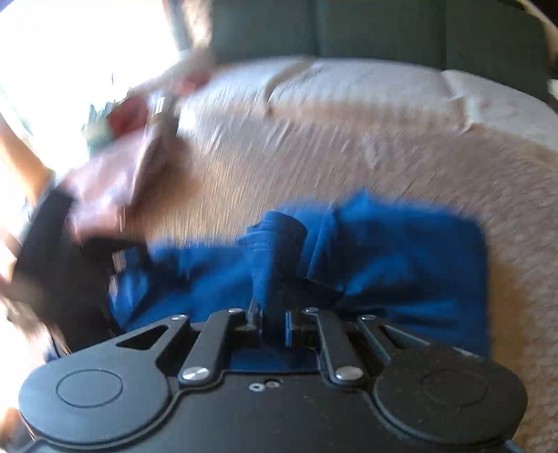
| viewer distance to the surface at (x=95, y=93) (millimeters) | 970 |
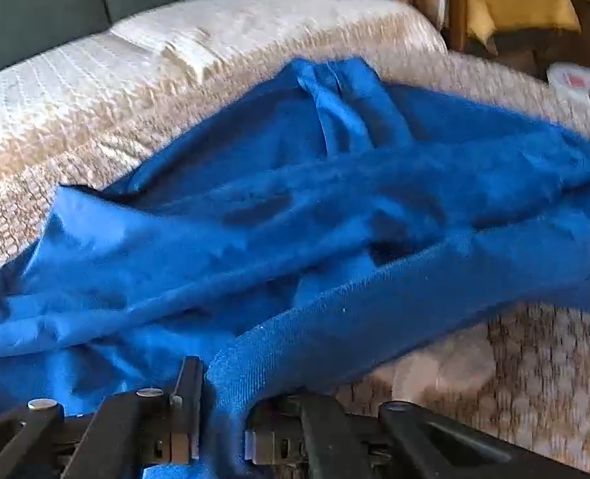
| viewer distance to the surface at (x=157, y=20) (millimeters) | 1159 |
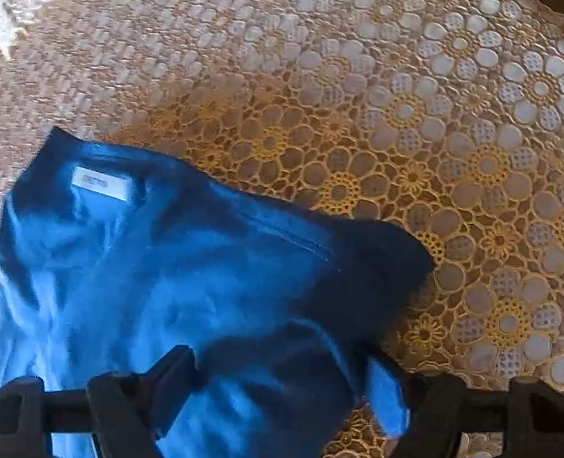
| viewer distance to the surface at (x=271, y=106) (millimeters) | 210 |
